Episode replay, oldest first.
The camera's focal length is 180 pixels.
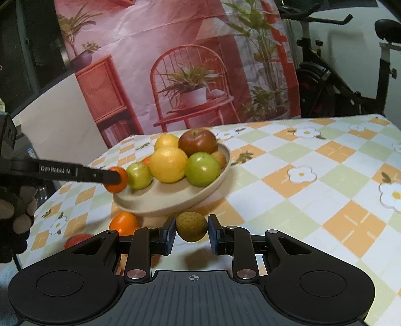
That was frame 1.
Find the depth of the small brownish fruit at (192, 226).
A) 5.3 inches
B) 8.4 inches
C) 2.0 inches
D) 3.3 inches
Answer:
A)
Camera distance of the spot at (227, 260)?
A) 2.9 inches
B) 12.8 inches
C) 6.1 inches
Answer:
C)
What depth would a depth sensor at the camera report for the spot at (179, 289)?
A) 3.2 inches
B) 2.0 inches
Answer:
B)
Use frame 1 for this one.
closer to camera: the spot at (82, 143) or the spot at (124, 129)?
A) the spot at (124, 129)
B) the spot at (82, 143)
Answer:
A)
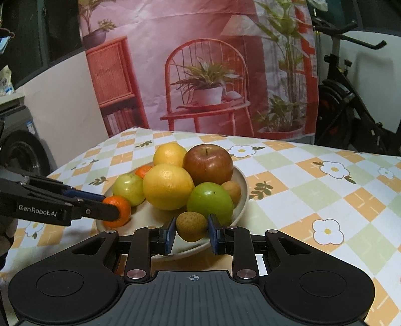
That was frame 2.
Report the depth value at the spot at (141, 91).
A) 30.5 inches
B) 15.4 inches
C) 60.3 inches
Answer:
A)
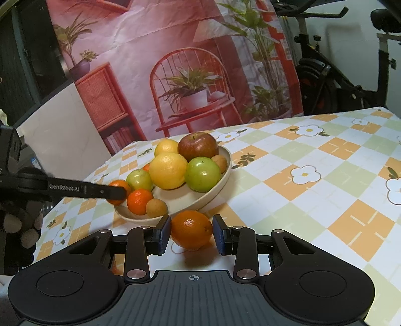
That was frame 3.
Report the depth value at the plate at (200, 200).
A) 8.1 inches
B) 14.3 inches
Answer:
A)
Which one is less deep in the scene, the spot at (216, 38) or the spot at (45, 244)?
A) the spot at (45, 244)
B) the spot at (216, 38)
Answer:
A)
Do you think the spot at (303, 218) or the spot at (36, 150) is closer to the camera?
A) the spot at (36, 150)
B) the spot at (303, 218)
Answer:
B)
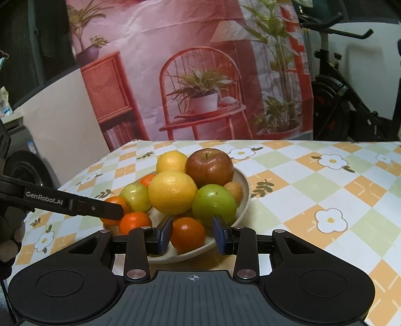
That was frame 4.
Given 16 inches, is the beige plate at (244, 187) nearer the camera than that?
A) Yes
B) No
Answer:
A)
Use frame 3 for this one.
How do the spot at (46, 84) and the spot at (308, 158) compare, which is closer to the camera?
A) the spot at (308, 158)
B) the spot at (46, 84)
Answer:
A)
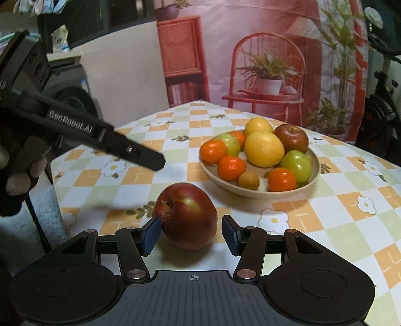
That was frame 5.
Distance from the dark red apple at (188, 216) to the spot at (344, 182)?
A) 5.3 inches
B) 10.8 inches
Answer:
B)
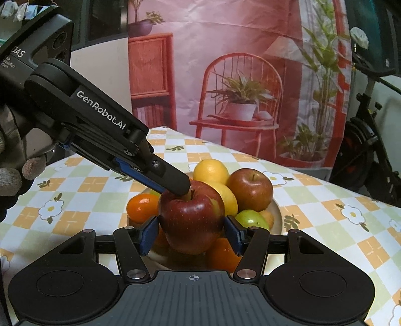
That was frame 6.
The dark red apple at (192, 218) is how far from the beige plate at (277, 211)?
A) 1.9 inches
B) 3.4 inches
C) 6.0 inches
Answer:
C)
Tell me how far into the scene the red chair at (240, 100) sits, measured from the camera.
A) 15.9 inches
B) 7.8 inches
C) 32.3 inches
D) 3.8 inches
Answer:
C)
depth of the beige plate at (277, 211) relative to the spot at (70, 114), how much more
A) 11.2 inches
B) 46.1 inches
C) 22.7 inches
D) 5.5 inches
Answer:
D)
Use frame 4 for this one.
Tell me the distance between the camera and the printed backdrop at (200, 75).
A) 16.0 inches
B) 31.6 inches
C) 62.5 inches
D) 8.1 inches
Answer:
B)
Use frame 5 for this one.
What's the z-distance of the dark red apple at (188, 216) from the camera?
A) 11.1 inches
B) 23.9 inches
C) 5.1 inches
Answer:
C)
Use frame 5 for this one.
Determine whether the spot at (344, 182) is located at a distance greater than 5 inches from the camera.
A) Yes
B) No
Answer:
A)
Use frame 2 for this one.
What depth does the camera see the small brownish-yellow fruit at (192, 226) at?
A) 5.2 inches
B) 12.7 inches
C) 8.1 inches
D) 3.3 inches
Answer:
A)
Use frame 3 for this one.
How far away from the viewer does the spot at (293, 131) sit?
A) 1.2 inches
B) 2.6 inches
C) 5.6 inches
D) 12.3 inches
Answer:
D)
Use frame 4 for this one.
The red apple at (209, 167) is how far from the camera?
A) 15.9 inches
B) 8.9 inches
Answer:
B)
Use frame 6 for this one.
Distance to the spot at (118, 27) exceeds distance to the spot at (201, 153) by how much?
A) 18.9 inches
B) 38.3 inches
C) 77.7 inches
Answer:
A)
